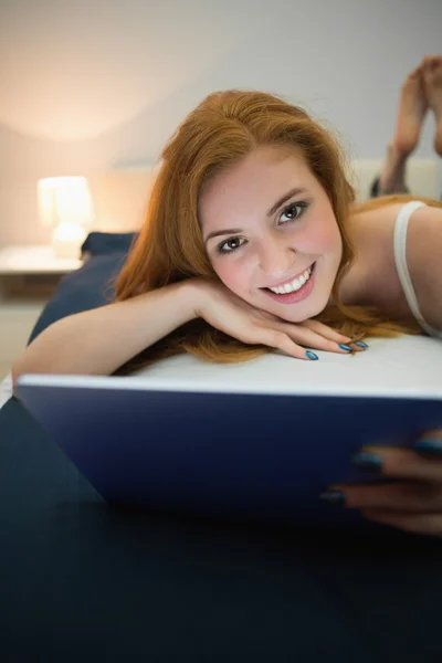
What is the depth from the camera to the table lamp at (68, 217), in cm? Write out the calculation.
Opposite edges: (63, 176), (69, 257)
Physical size across the view ≈ 36.7 cm
Size in the image = √((69 - 63)² + (257 - 176)²) = 81 px
Focal length ≈ 560 px
Depth = focal length × physical size / size in the image = 560 × 36.7 / 81 = 253.7 cm
